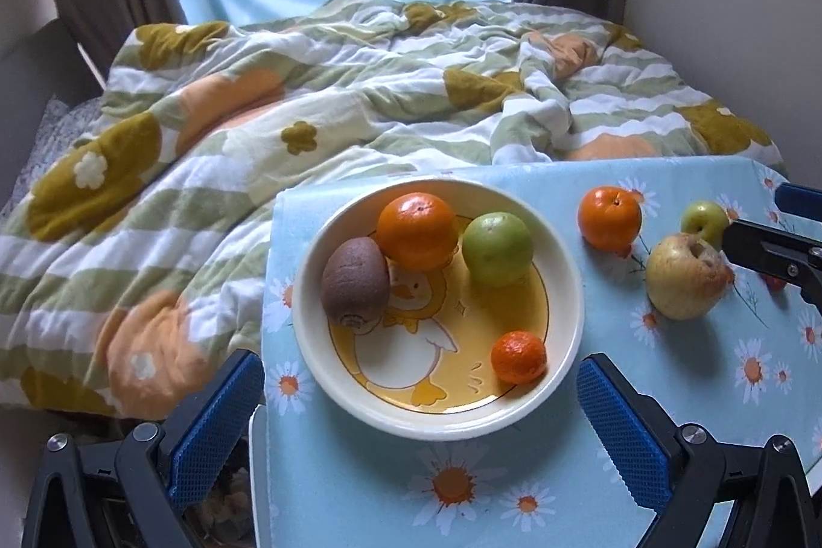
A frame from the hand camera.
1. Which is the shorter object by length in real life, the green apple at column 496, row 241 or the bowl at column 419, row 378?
the green apple
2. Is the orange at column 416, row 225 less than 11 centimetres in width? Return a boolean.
true
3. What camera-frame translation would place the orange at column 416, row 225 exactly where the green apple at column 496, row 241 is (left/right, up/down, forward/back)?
right: 5.4 centimetres, down: 1.1 centimetres, back: 0.6 centimetres
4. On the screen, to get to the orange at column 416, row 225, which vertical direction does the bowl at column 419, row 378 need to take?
up
